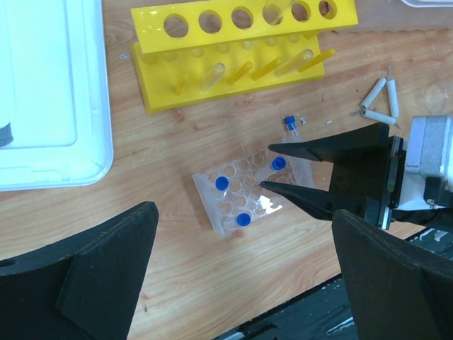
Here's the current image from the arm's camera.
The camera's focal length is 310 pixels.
the white lid at [23, 81] L/R	Left.
